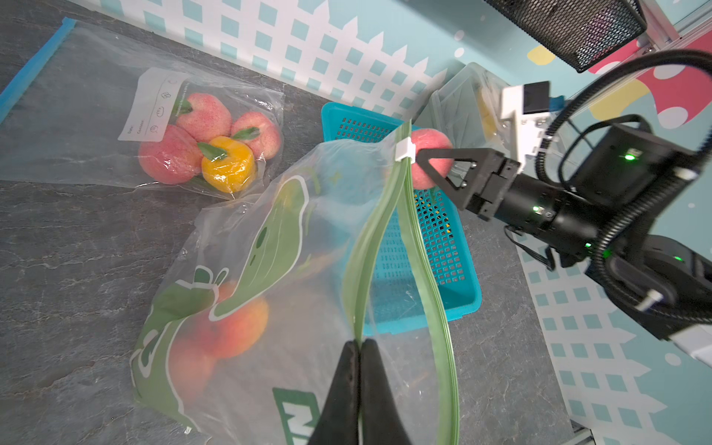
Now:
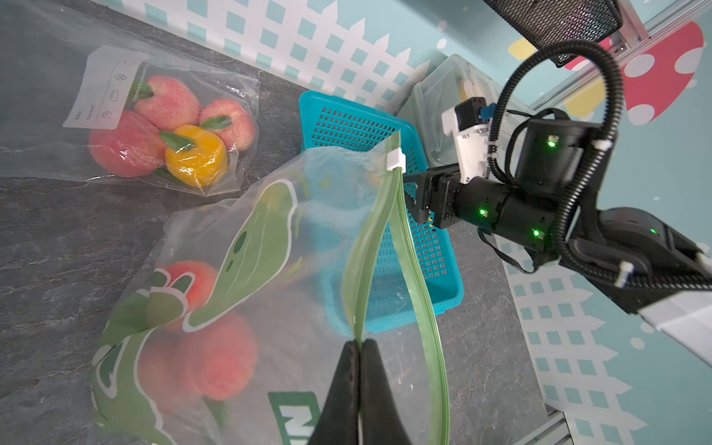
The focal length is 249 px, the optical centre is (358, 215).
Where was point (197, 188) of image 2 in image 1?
[228, 194]
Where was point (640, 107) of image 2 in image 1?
[672, 110]
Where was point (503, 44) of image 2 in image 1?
[521, 51]
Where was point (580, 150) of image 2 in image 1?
moved
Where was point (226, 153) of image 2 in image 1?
[254, 161]
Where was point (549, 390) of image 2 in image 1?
[574, 405]
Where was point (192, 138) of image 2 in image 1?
[225, 148]
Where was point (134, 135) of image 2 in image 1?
[176, 147]
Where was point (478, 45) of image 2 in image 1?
[496, 52]
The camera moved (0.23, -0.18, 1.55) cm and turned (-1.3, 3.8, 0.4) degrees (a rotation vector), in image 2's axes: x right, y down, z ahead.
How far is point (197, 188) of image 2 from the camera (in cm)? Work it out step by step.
Match in image 1: (228, 194)
Lens distortion: small
Without the rotation = (228, 194) rotated by (1.3, -3.8, -0.4) degrees = (206, 188)
Disparity in x = 206 - 197 = 9 px, too small to triangulate
Depth: about 32.8 cm
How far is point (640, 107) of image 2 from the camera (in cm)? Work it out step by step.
Match in image 1: (672, 110)
Lens distortion: small
Without the rotation = (672, 110) rotated by (1.3, -3.8, -0.4) degrees = (634, 110)
Disparity in x = 634 - 640 = -6 px, too small to triangulate
Depth: about 56.2 cm
